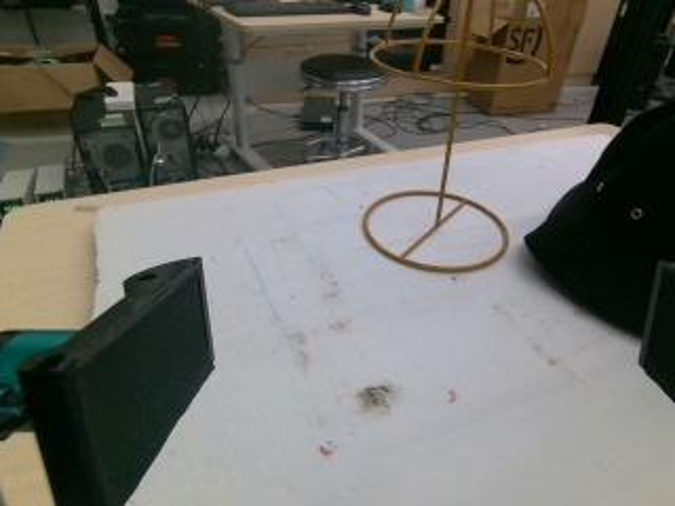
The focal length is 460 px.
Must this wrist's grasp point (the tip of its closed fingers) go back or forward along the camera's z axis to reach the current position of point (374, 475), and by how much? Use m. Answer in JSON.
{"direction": "forward", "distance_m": 0.167}

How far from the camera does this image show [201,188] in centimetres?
59.5

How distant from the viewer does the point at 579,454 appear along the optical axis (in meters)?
0.29

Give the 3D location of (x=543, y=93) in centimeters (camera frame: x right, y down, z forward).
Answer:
(133.8, -103.5, 285.3)

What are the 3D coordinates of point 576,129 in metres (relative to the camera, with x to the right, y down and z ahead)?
(0.430, -0.222, 0.782)

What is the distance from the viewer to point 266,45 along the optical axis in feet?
8.30

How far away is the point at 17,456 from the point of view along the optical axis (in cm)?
30.1

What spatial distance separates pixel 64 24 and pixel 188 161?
5.415ft

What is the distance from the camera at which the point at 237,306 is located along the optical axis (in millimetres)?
401

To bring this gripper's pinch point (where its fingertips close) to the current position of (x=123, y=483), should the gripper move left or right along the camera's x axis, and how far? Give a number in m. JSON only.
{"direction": "left", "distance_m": 0.050}

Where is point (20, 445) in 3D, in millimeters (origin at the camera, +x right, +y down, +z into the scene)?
(-199, 122, 307)

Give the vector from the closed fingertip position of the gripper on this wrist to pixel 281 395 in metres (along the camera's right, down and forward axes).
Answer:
(-0.059, 0.093, 0.216)

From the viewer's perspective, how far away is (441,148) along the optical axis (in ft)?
2.35

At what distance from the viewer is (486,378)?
337mm

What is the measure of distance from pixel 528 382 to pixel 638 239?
164mm

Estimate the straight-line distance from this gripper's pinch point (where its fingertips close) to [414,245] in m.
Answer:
0.37

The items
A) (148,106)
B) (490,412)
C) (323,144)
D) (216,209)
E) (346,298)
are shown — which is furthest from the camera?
(323,144)

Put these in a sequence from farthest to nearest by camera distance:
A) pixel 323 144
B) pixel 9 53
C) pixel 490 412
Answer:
pixel 9 53, pixel 323 144, pixel 490 412

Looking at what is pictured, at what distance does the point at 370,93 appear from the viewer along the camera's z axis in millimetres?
2899

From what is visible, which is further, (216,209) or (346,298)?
(216,209)

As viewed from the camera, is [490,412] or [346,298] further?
[346,298]

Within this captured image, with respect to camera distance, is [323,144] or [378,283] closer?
[378,283]

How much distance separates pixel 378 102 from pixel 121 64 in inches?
57.51

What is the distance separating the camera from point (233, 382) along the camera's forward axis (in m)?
0.34

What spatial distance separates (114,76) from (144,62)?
364mm

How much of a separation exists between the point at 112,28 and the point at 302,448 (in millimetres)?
2933

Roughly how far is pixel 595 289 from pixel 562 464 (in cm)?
17.4
